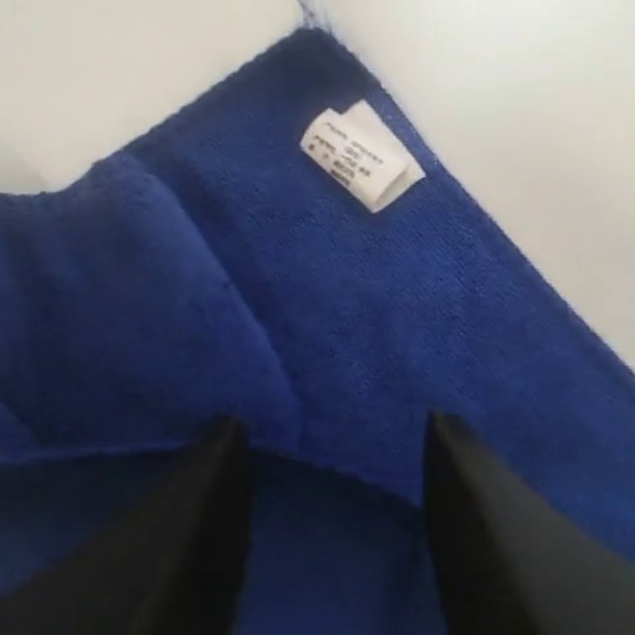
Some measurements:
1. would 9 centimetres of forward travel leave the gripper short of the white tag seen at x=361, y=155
no
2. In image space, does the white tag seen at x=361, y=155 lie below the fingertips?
no
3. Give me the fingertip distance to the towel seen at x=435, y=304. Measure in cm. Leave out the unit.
4.3
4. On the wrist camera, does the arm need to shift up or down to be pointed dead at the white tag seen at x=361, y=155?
up
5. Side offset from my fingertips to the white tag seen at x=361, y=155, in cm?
right 0.7
